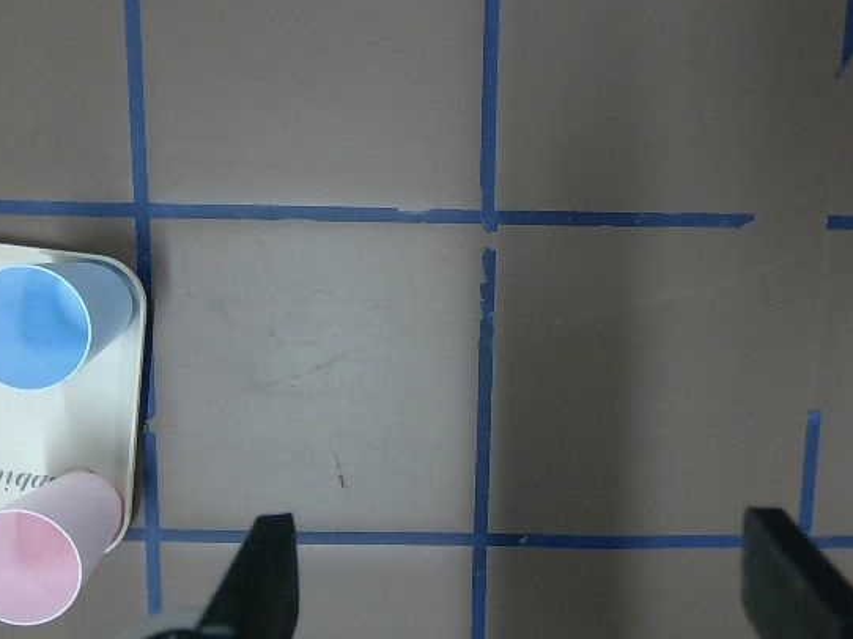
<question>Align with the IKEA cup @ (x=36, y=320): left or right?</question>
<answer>Left</answer>
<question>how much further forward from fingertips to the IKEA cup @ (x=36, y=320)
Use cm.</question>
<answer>About 32.2 cm</answer>
